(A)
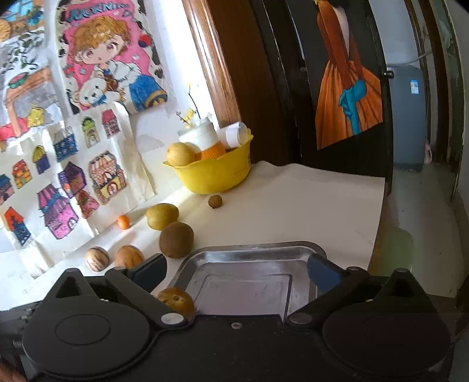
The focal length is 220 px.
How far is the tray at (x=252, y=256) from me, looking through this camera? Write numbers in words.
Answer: eleven inches
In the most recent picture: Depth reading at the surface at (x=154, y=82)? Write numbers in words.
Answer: eighteen inches
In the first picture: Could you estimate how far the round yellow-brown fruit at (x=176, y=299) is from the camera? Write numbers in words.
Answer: nine inches
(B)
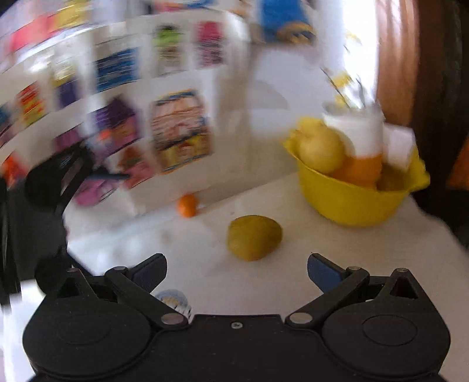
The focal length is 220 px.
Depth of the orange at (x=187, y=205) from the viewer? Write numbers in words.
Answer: thirteen inches
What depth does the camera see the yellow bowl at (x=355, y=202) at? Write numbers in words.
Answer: nine inches
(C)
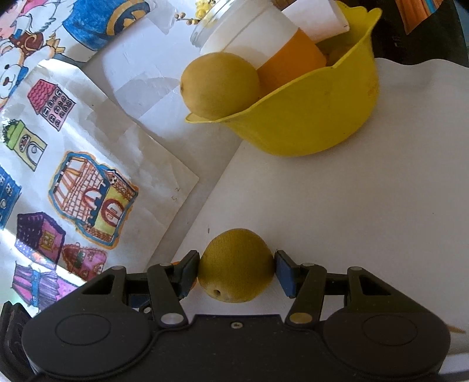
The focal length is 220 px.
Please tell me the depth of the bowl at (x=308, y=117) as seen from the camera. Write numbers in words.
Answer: six inches
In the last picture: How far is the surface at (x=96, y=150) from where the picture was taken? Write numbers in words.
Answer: eight inches
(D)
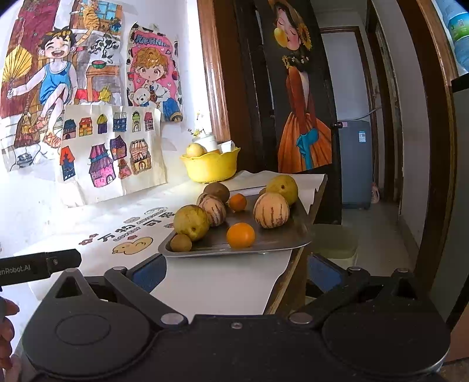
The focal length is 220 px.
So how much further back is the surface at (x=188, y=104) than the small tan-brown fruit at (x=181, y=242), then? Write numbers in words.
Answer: twenty inches
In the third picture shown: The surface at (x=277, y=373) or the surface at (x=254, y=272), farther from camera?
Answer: the surface at (x=254, y=272)
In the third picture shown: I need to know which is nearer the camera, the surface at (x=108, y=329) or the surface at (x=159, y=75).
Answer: the surface at (x=108, y=329)
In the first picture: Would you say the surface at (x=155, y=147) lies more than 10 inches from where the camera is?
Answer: yes
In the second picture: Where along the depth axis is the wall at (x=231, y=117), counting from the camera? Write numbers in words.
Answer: eleven inches
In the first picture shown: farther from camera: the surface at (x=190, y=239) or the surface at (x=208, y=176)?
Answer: the surface at (x=208, y=176)
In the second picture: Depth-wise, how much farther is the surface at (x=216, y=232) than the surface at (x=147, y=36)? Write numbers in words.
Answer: five inches
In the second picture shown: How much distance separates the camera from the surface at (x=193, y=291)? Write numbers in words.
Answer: nine inches
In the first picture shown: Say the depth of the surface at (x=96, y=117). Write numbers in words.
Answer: fifteen inches
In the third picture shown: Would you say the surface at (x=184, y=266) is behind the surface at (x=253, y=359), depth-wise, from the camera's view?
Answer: yes
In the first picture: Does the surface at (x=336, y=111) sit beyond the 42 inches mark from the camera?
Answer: no
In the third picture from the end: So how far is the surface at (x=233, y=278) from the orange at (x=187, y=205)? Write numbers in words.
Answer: five inches
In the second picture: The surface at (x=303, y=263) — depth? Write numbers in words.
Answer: ten inches
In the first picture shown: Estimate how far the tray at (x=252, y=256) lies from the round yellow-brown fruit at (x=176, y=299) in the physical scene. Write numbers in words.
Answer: five inches
